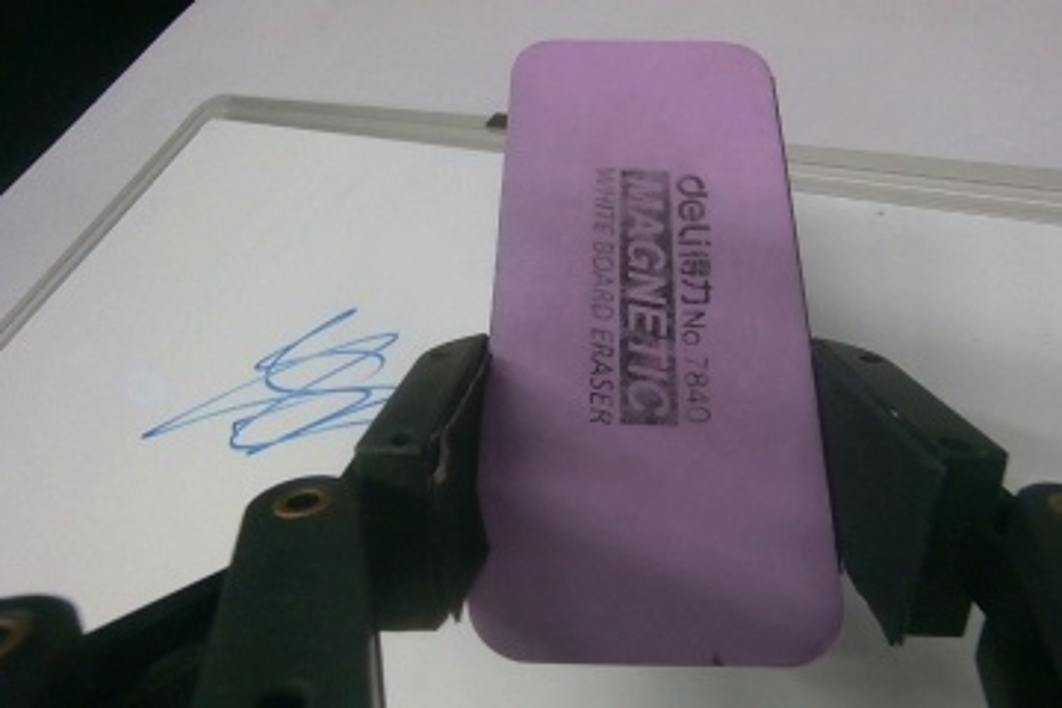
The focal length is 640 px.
For the purple rectangular whiteboard eraser near [656, 505], the width is 5 cm.
